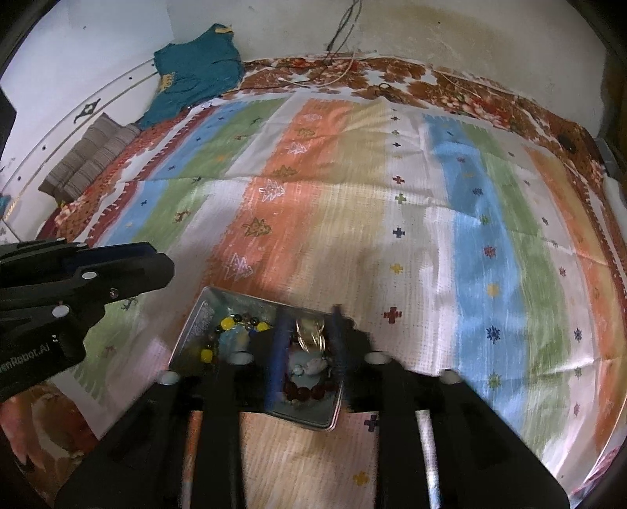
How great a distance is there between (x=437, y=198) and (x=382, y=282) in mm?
175

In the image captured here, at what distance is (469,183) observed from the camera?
0.348 metres

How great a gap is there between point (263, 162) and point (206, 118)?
0.367 metres

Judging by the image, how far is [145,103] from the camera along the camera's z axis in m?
0.715

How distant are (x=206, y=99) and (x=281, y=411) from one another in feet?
2.995

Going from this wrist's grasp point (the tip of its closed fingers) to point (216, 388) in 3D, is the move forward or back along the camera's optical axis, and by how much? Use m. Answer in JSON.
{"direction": "back", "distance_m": 0.066}

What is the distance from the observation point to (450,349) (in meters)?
0.211

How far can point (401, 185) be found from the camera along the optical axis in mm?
351

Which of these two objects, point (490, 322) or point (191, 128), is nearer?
point (490, 322)

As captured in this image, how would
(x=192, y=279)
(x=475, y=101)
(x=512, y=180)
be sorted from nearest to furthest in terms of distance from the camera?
(x=192, y=279), (x=512, y=180), (x=475, y=101)

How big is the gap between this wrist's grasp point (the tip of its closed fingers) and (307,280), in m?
0.150

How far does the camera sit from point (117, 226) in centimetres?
35.3

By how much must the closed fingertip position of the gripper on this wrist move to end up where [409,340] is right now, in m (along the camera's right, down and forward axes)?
(0.095, 0.047, 0.089)

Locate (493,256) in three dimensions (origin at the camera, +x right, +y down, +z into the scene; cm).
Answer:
(25.1, 0.1, 26.8)

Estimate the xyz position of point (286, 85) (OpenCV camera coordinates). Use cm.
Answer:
(-8.8, -56.7, 65.3)

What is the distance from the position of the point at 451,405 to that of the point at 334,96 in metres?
0.721

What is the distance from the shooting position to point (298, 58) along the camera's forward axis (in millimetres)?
744

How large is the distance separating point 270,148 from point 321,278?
29.7 cm

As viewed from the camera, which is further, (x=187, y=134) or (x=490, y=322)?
(x=187, y=134)

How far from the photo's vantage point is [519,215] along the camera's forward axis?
12.15 inches

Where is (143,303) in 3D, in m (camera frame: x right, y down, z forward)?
(-0.224, 0.062, 0.257)

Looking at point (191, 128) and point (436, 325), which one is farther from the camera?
point (191, 128)

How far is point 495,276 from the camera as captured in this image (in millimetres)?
253

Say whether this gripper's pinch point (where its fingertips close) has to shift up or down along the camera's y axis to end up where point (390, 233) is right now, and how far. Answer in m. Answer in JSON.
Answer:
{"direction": "up", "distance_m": 0.066}

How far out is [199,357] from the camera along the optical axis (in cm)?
20.1

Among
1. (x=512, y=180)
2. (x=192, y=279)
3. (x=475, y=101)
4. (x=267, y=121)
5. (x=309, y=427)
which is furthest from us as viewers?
(x=475, y=101)
